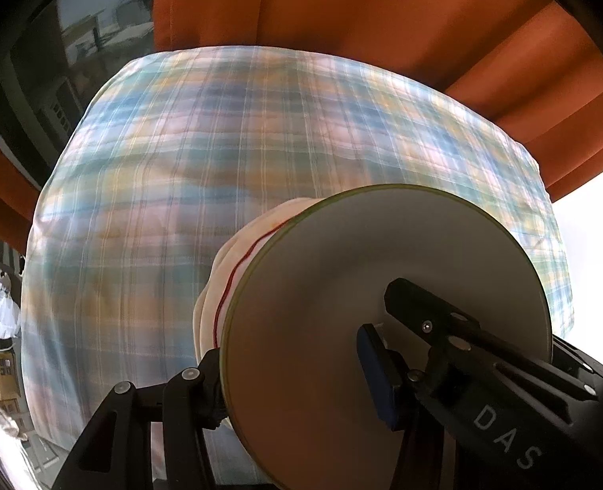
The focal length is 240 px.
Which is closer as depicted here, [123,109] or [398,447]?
[398,447]

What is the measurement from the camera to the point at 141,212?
184 mm

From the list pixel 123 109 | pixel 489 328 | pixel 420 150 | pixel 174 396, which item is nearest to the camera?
pixel 174 396

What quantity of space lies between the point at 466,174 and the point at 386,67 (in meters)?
0.278

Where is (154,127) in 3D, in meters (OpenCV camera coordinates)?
(-0.168, -0.138, 0.220)

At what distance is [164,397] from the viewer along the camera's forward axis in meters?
0.058

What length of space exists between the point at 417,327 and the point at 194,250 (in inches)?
6.63

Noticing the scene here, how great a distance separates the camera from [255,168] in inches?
8.96

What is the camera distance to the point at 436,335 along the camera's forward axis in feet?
0.255

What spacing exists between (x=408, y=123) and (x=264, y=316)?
38.0cm

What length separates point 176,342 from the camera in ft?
0.512

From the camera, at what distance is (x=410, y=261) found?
10.7cm

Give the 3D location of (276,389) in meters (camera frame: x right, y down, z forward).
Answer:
(-0.010, 0.055, 0.081)

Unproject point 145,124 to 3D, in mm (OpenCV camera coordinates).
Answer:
(-182, -146, 220)

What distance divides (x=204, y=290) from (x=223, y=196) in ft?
0.319

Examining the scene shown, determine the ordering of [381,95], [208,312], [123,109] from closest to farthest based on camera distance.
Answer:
[208,312], [123,109], [381,95]

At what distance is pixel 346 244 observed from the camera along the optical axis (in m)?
0.101

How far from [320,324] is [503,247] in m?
0.089

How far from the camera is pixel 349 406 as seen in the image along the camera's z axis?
0.092 metres

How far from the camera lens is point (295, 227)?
87mm

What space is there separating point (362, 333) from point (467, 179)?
0.364 meters

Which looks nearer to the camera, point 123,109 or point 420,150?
point 123,109

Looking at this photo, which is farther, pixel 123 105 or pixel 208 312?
pixel 123 105
